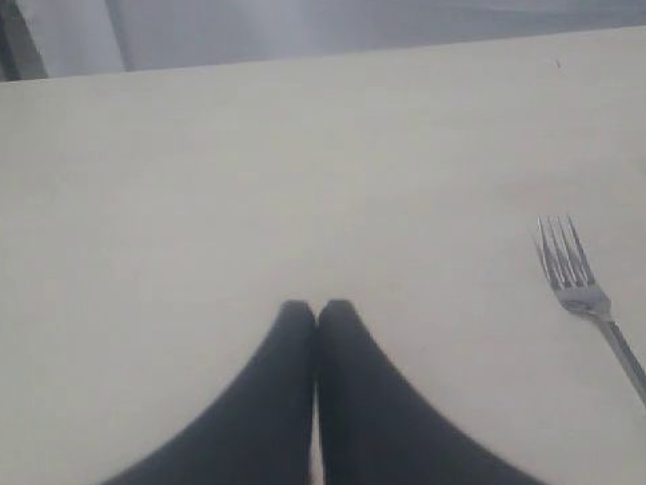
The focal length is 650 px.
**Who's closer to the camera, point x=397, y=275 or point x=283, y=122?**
Point x=397, y=275 is nearer the lens.

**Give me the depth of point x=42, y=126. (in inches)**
The depth is 23.5 inches.

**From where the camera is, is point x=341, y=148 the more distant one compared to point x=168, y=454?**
yep

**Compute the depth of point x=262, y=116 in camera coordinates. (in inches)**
I'd say 22.7 inches.

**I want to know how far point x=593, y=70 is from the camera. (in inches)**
Somewhere near 23.3 inches.

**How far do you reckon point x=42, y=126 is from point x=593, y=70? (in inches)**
They're about 19.9 inches apart.

